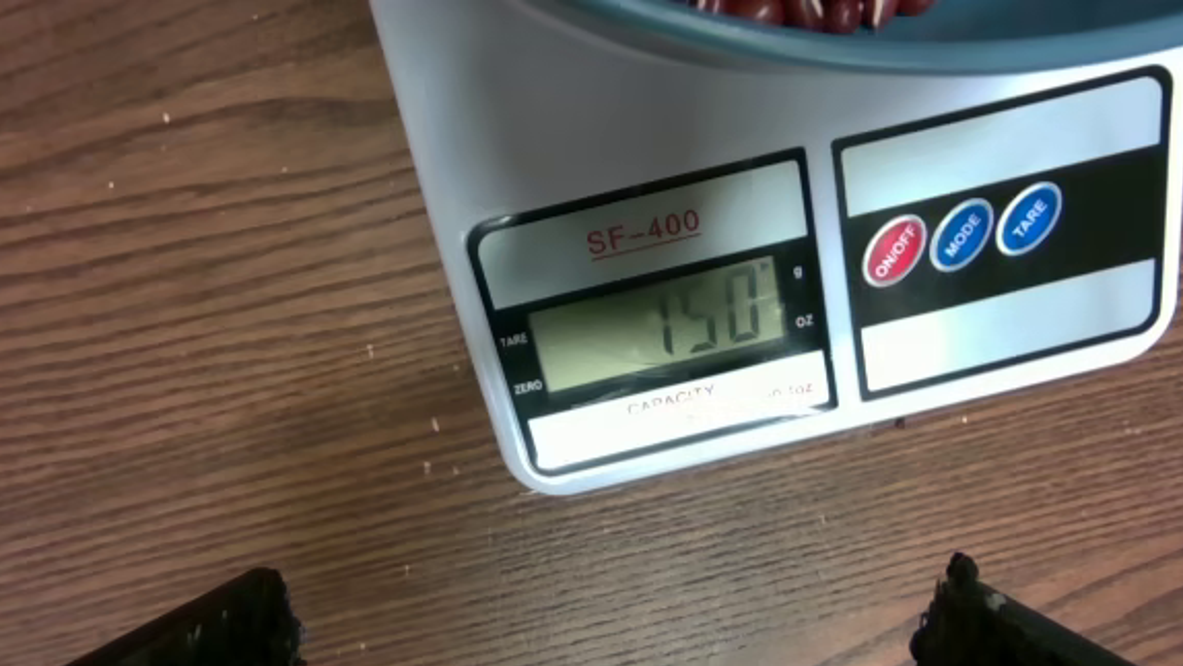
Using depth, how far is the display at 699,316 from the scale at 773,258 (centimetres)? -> 1.9 cm
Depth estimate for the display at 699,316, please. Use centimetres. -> 14.0 cm
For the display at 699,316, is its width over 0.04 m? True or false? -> False
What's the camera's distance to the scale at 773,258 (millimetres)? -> 137 mm
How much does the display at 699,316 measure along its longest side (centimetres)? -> 5.1 cm
